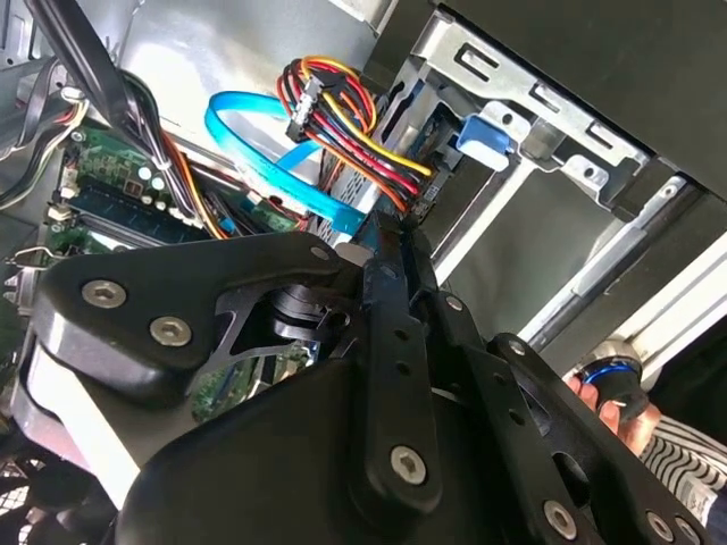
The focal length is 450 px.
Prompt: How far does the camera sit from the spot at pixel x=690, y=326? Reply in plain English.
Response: The camera is 41.3 cm from the spot at pixel x=690, y=326.

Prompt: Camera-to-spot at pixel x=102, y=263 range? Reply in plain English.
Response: The depth is 7.6 cm.

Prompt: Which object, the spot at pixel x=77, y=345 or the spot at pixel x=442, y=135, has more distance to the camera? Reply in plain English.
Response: Looks like the spot at pixel x=442, y=135.

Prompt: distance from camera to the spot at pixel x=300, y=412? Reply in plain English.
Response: Roughly 7.2 cm from the viewpoint.

